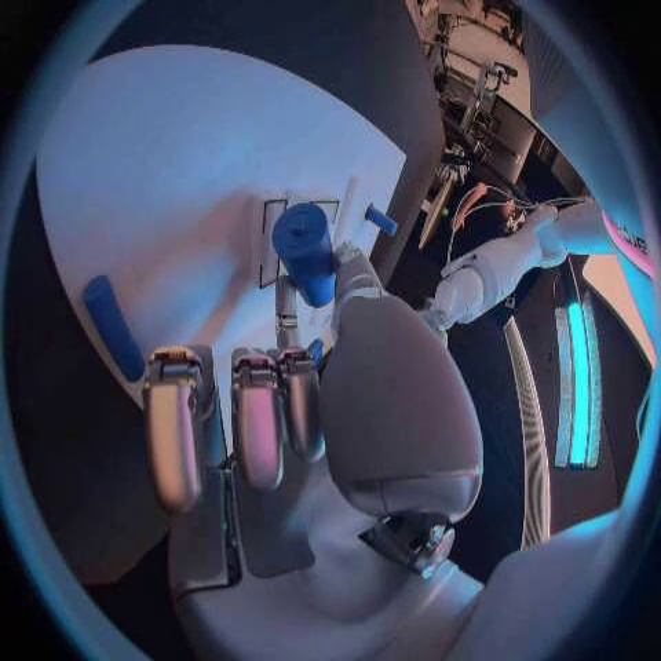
[request] How far away from the viewer does point (292, 148) sit (centimeters)? Roughly is fine. Answer in JSON.
[reply] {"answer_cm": 10}
[request] Tell me: point (174, 300) or point (318, 179), which is nearer the camera? Answer in JSON.
[reply] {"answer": "point (174, 300)"}
[request] Between point (262, 219) and point (441, 316), how much farther out is the latter (centimeters)? Roughly is fine. Answer in JSON.
[reply] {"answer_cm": 23}
[request] How far back from the lens is point (449, 306) (centimeters)? Roughly is fine. Answer in JSON.
[reply] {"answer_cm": 32}
[request] Is point (269, 131) at less than 20 centimetres from the camera? Answer in JSON.
[reply] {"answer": true}
[request] If you stretched a string from point (449, 306) straight to point (441, 316), how long would it be (centimeters)? Roughly is fine. Answer in JSON.
[reply] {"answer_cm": 2}
[request] Point (269, 131) and point (262, 219): distance (centimeters)? Roughly is fine. Answer in JSON.
[reply] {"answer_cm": 4}
